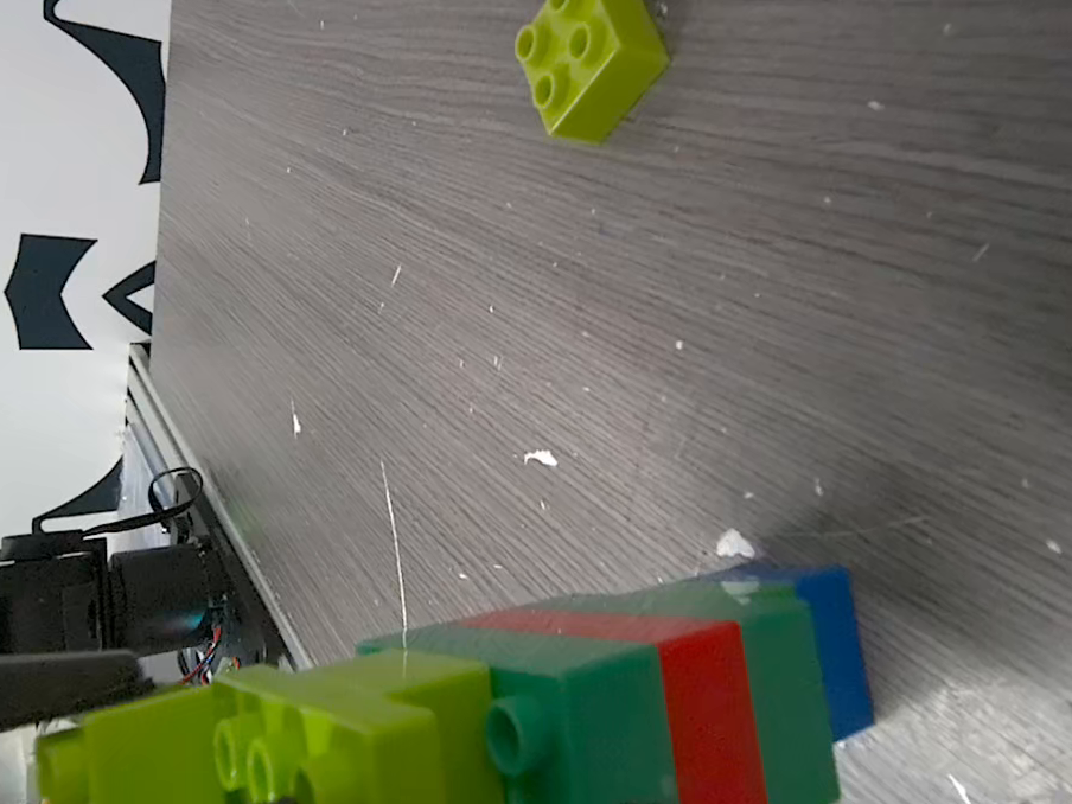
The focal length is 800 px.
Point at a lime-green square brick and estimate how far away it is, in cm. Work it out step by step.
Pixel: (589, 48)
Endpoints: (541, 10), (640, 99)
Span in the image = sqrt((640 - 541)^2 + (99 - 10)^2) = 133 px
True span: about 3.7 cm
Distance from the camera = focal length * true span / span in the image = 800 * 3.7 / 133 = 22.3 cm
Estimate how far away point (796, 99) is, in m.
0.182
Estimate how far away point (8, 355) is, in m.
0.709
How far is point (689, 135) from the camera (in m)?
0.208
